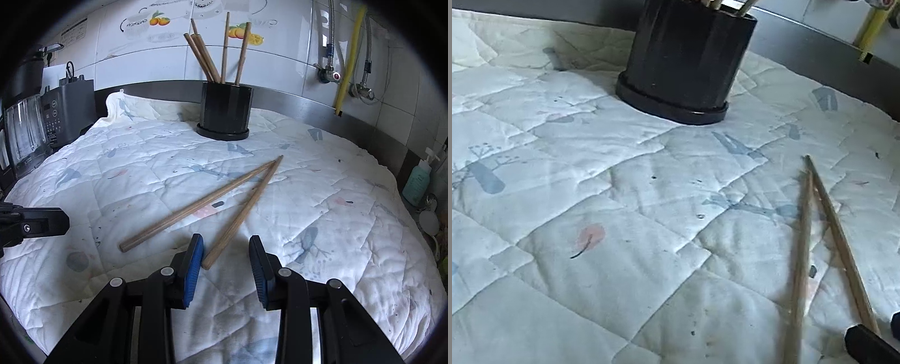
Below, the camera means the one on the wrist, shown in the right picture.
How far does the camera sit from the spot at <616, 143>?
30.1 cm

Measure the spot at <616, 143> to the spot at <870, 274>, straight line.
20.5 cm

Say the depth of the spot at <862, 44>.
57.4 cm

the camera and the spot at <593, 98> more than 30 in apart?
no

